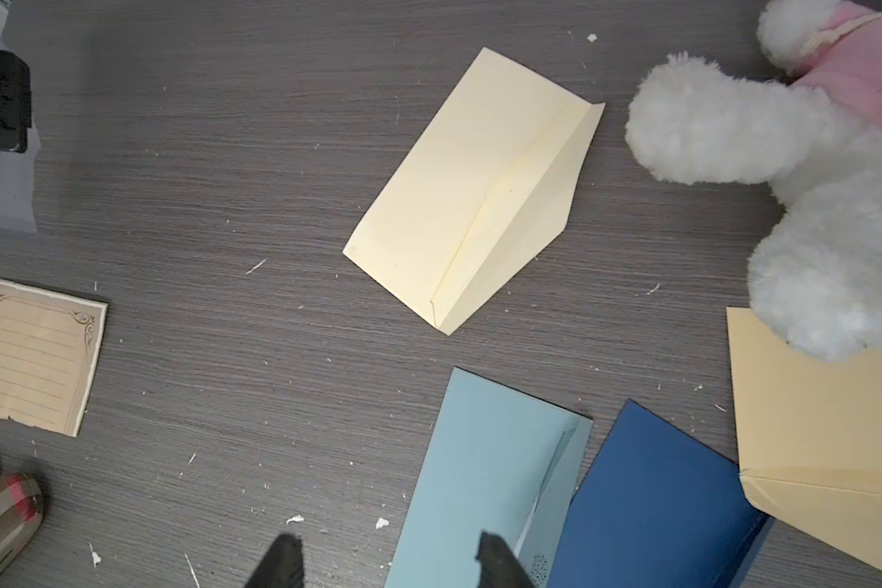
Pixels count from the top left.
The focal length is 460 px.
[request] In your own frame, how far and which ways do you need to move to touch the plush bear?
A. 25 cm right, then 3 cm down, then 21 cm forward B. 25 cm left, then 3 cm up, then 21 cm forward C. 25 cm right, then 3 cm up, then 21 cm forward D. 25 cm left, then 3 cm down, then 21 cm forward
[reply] C
